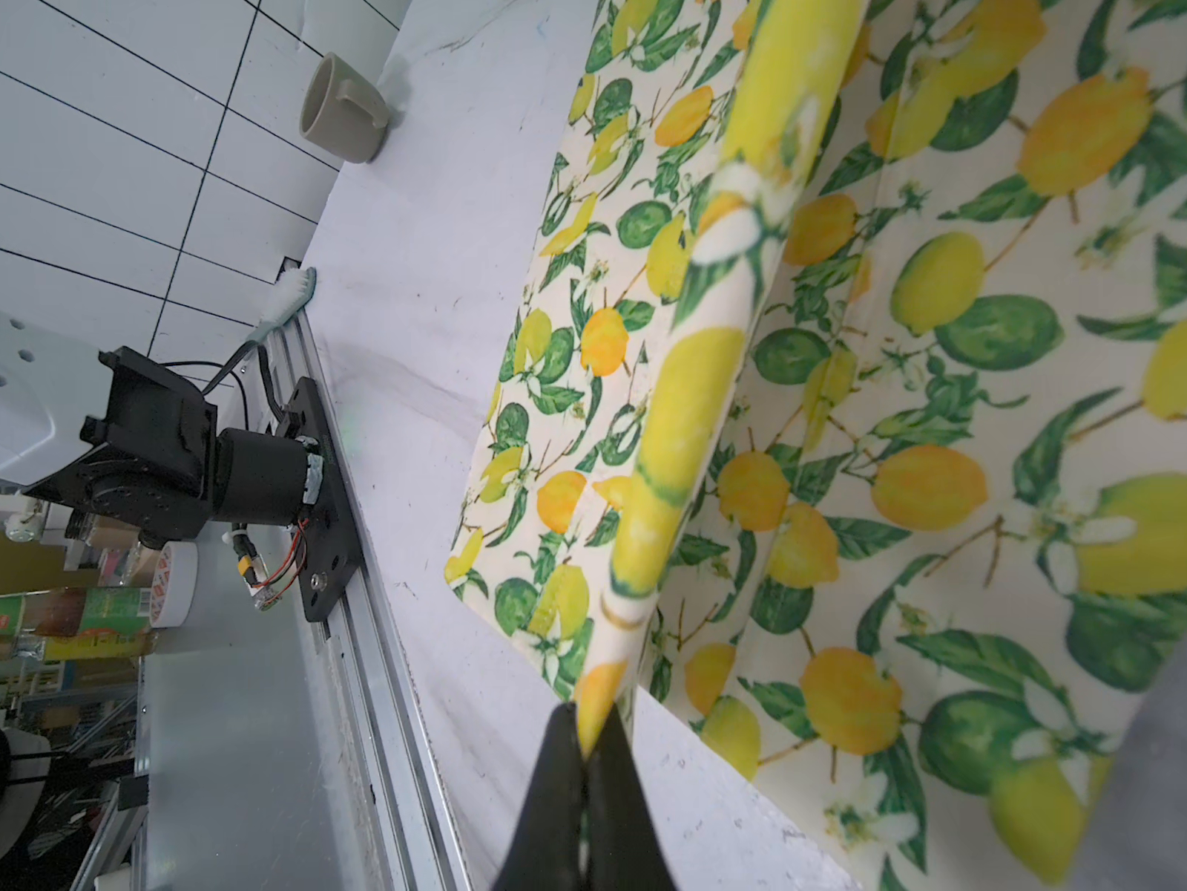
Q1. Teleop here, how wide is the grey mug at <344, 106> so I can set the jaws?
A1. approximately 7.9 centimetres

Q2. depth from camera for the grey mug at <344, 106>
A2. approximately 39.3 centimetres

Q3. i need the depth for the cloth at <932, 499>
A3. approximately 12.3 centimetres

